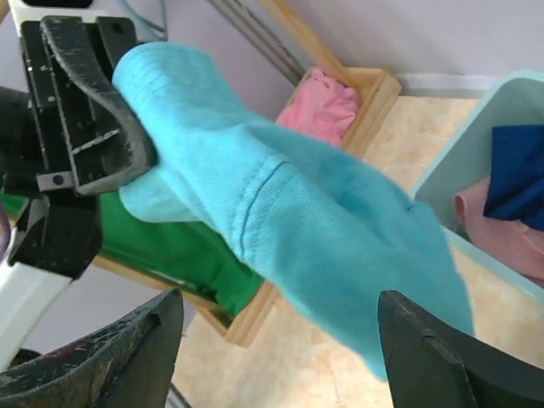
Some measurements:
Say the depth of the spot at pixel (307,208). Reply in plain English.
The spot at pixel (307,208) sits about 17.4 centimetres away.
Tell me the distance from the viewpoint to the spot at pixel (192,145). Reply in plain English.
Looks like 19.2 centimetres.
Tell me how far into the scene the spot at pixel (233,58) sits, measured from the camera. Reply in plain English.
The depth is 94.9 centimetres.
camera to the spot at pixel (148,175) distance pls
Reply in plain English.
Around 21.5 centimetres.
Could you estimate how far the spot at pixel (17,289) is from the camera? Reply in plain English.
37.5 centimetres from the camera.
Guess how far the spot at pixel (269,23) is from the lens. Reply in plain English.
92.3 centimetres or so.
